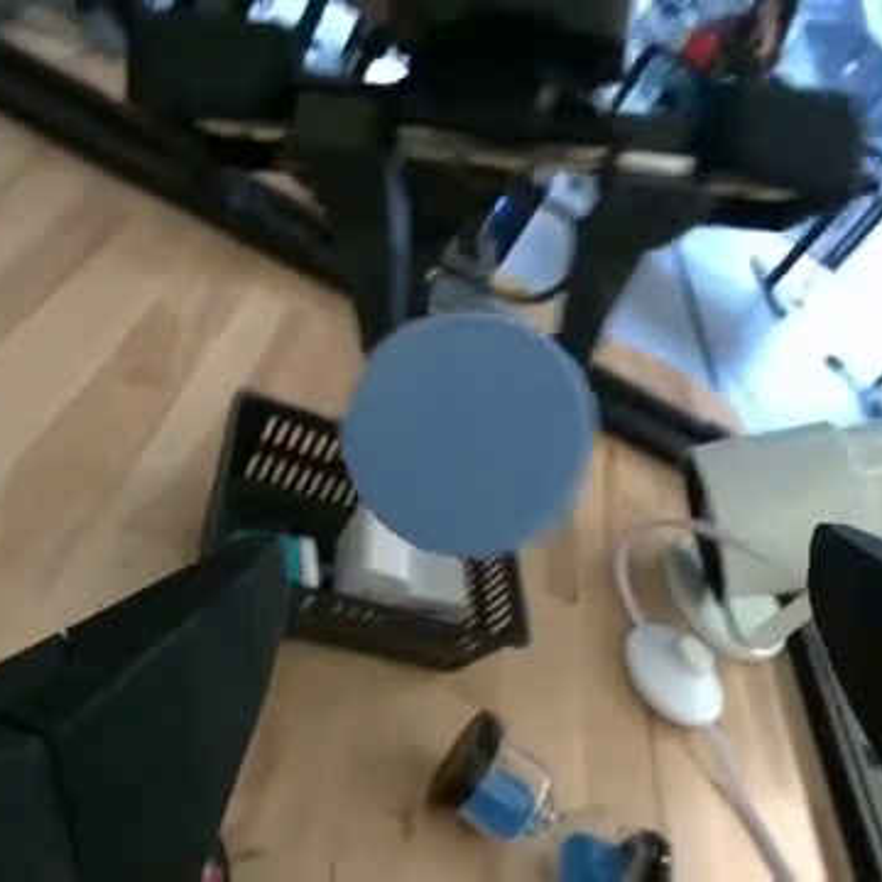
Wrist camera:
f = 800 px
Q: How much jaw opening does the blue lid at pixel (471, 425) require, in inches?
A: 1.6 inches
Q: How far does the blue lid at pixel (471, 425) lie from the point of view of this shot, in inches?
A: 5.4 inches
